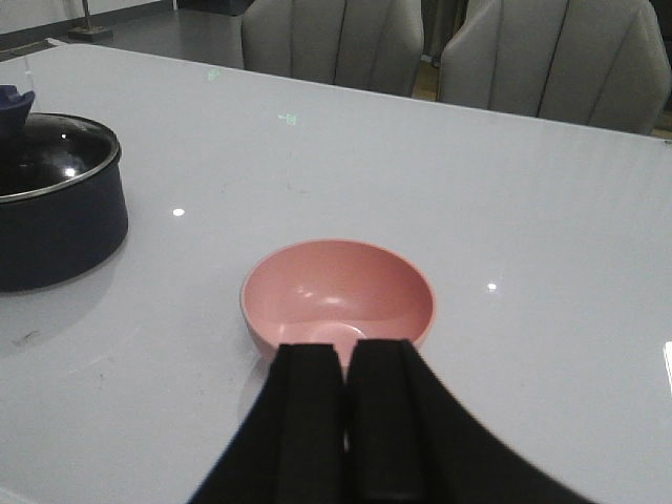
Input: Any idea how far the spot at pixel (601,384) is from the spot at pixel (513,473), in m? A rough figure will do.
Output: 0.36 metres
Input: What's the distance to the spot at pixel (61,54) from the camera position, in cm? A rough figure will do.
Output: 100 centimetres
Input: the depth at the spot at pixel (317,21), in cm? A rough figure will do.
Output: 135 centimetres
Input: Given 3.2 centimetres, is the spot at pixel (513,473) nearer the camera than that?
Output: No
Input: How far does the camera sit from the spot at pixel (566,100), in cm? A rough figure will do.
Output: 118 centimetres
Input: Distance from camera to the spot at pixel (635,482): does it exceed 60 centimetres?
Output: No
